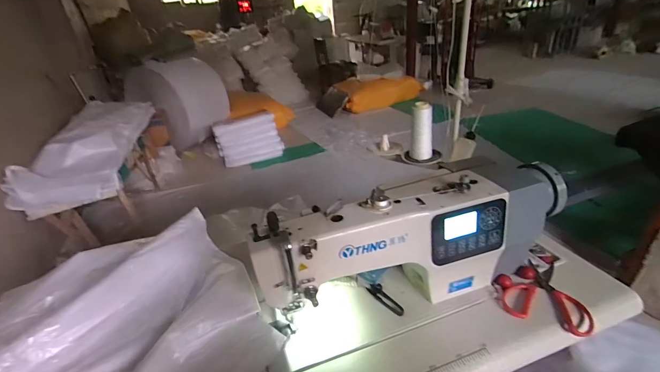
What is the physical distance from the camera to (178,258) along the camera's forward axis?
74.9cm

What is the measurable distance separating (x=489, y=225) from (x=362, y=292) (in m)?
0.286

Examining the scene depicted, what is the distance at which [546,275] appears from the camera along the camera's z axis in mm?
695

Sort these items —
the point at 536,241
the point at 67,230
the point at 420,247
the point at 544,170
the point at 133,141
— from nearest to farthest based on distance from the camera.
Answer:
the point at 420,247, the point at 544,170, the point at 536,241, the point at 67,230, the point at 133,141

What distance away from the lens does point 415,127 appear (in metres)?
1.008

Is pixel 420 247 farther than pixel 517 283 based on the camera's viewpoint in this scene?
No

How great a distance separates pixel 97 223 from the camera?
2.370 meters

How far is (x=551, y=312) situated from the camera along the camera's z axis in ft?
1.997

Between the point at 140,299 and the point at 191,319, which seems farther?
the point at 140,299

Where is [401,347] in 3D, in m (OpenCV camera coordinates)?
(0.122, 0.276, 0.556)

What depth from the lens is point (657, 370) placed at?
0.692 m

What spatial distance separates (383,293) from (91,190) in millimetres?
1979

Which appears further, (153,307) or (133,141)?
(133,141)

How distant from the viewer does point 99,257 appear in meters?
0.812

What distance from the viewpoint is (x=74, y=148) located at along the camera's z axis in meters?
2.105

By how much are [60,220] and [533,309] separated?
254.0cm

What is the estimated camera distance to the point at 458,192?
1.942 ft

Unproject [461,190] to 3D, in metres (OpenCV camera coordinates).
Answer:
(0.238, 0.008, 0.589)

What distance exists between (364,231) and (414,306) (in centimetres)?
23.8

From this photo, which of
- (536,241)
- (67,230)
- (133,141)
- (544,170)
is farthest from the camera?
(133,141)

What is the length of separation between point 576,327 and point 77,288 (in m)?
1.027

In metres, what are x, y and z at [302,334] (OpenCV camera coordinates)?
(-0.053, 0.285, 0.618)

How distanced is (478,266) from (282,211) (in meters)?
1.442
